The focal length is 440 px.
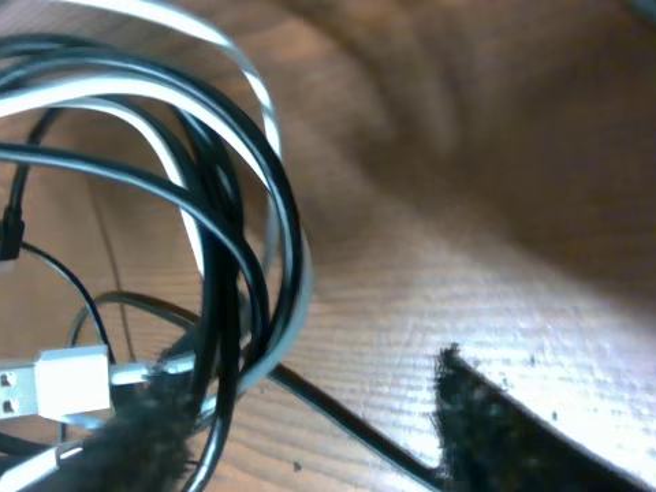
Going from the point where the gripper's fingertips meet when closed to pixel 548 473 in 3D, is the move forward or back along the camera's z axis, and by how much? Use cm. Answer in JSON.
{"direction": "back", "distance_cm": 2.8}

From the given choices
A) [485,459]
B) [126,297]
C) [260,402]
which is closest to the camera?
[485,459]

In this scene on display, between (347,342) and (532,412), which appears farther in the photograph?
(347,342)

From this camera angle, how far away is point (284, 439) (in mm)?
193

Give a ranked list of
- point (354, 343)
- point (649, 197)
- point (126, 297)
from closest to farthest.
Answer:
point (649, 197), point (354, 343), point (126, 297)

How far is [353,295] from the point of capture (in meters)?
0.169

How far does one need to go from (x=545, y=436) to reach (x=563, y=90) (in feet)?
0.321

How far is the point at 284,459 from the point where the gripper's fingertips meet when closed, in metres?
0.116

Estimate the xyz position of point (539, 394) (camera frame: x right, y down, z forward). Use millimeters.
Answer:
(63, 44, 137)

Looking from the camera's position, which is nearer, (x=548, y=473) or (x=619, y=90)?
(x=548, y=473)

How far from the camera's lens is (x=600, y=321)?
0.417 ft

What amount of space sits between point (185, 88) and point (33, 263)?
10.34 inches

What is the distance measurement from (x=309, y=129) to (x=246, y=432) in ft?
0.459

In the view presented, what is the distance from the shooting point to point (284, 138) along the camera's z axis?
0.181 metres

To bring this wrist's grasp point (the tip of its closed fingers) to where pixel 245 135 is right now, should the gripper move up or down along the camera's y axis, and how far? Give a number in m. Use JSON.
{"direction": "up", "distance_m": 0.066}

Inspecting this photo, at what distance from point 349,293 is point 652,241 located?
0.093m

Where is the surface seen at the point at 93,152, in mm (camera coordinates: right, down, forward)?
(-143, -57, 260)

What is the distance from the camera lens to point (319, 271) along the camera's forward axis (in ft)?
0.580

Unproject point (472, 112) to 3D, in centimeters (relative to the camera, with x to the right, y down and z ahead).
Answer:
(4.5, -4.2, 14.1)

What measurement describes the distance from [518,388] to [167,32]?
0.720ft

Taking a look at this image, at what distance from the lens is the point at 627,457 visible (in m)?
0.126

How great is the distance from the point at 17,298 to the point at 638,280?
392mm

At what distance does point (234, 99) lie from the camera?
0.638 feet

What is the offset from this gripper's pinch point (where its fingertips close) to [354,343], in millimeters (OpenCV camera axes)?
(16, 3, 76)

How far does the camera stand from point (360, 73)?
0.161 metres

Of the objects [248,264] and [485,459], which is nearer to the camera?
[485,459]

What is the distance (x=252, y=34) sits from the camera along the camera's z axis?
0.187 meters
